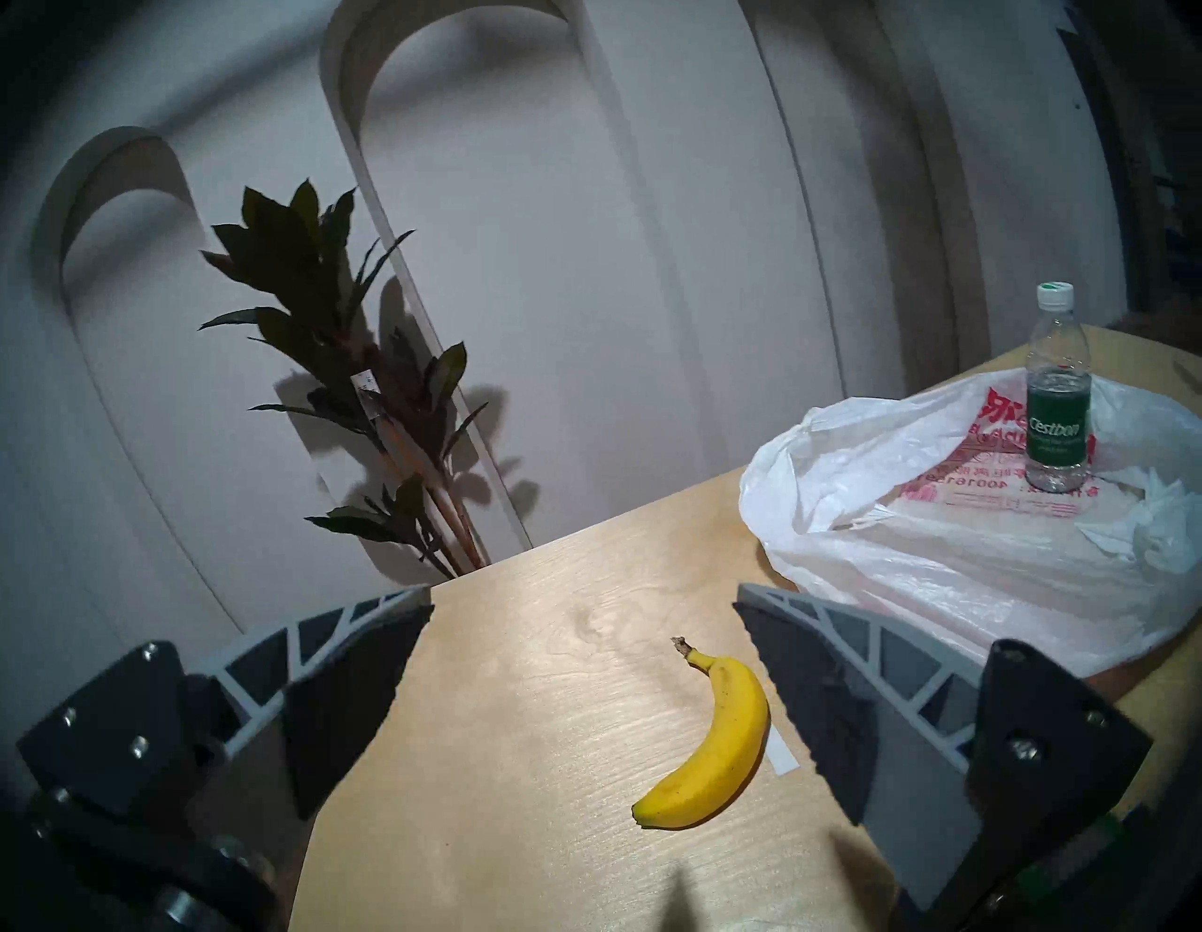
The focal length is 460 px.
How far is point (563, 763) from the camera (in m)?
0.312
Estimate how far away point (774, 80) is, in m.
1.450
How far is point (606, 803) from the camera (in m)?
0.274
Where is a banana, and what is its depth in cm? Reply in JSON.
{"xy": [716, 742], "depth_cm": 25.8}
